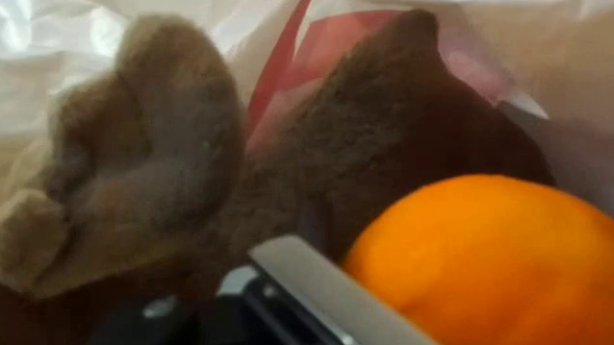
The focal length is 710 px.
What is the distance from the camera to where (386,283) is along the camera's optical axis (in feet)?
0.428

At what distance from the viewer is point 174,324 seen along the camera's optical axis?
106 mm

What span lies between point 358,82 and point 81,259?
0.074 meters

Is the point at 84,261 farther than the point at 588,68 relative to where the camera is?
No

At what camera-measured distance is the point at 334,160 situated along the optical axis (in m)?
0.168

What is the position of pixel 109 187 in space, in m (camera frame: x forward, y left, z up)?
(0.139, 0.038, -0.003)

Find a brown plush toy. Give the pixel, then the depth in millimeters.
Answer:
[393,112], 169 millimeters

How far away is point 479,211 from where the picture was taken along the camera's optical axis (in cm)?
13.6

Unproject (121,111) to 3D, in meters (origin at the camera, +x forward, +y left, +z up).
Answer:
(0.138, 0.035, 0.012)

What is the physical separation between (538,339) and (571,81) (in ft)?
0.262

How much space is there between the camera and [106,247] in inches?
5.41

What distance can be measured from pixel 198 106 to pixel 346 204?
0.045m

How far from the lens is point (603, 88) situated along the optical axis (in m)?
0.172

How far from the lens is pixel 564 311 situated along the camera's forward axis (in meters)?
0.121

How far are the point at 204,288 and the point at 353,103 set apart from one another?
55 millimetres

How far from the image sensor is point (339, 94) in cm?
17.1

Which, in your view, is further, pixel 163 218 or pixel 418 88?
pixel 418 88

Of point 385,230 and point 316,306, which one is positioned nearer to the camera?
point 316,306
